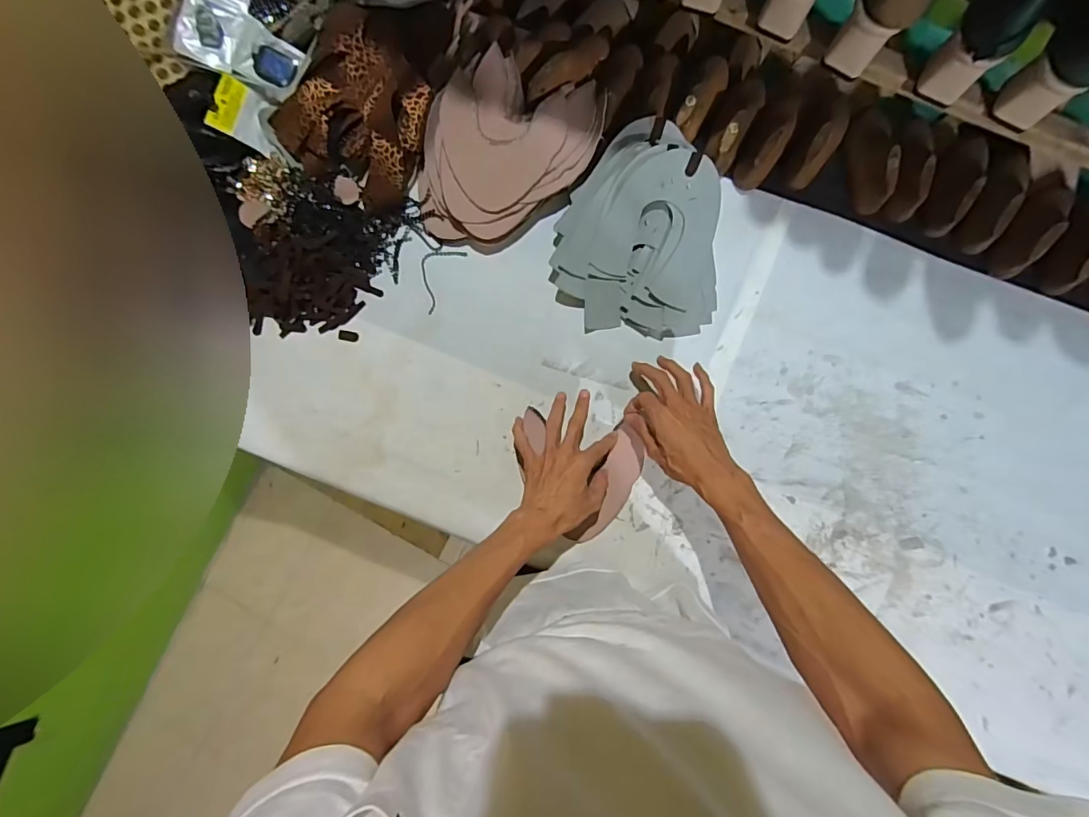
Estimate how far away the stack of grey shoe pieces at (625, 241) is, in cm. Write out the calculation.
Edge pixels: (654, 116), (654, 339)
True size: about 28.0 cm
Apparent size = 339 - 116 = 223 px
Focal length: about 480 px
Distance = focal length * true size / apparent size = 480 * 28.0 / 223 = 60.3 cm
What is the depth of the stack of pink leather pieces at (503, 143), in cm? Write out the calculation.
Edge pixels: (494, 43), (494, 243)
True size: about 26.4 cm
Apparent size = 243 - 43 = 200 px
Distance = focal length * true size / apparent size = 480 * 26.4 / 200 = 63.4 cm
